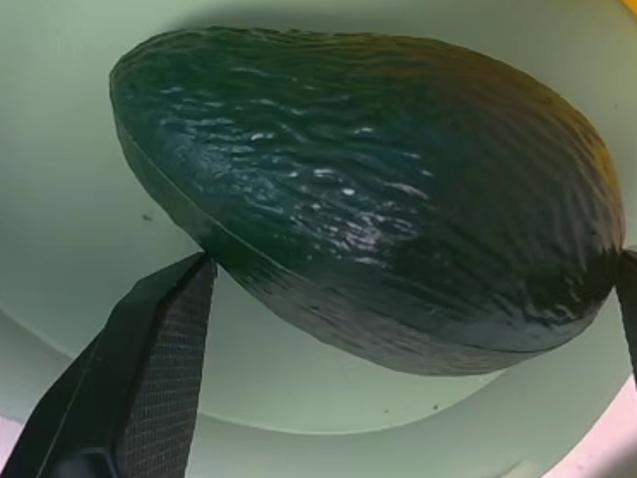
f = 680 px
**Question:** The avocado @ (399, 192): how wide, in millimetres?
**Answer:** Approximately 57 millimetres

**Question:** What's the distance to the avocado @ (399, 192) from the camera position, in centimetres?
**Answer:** Approximately 10.3 centimetres

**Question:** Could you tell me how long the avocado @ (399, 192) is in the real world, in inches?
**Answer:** Approximately 3.4 inches

